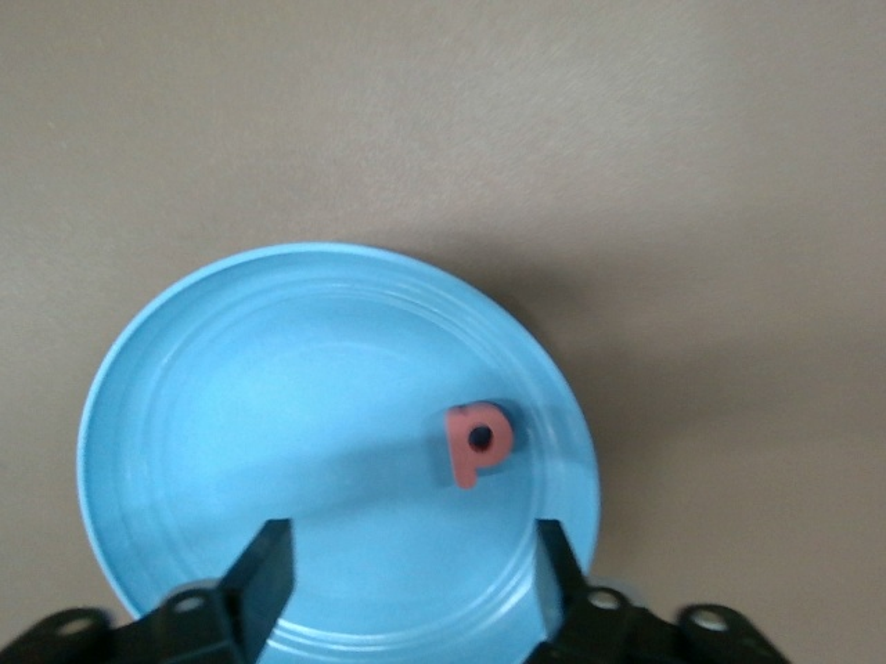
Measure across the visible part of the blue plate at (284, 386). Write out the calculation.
Actual span: about 19.1 cm
Edges: (79, 453), (593, 453)
Span in pixels = 593 - 79 = 514 px
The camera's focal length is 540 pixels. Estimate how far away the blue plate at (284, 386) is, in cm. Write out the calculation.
Distance = focal length * actual span / span in pixels = 540 * 19.1 / 514 = 20.1 cm
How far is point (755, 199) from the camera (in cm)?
19.3
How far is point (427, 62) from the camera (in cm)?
18.8
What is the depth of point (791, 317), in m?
0.20
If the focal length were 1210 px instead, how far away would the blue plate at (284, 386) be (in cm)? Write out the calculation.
Distance = focal length * actual span / span in pixels = 1210 * 19.1 / 514 = 45.0 cm
